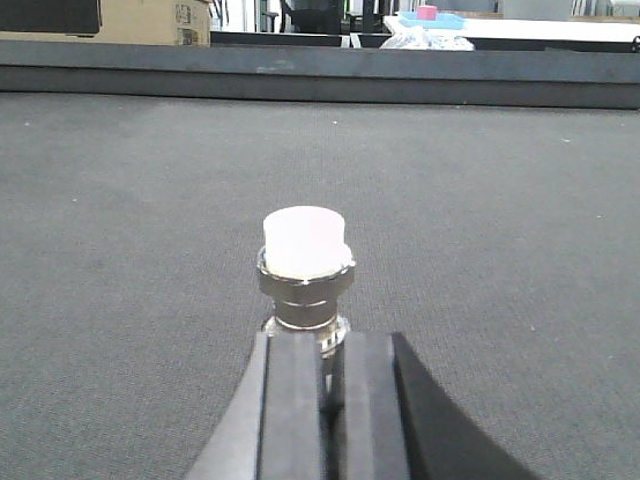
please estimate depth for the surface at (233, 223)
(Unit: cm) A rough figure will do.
51 centimetres.
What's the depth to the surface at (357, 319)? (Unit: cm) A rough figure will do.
38 centimetres.
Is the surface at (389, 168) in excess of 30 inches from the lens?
No.
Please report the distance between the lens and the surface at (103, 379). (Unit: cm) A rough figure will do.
33 centimetres.
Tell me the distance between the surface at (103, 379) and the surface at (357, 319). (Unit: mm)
156 millimetres.
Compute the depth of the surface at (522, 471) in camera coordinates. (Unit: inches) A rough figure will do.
3 inches.
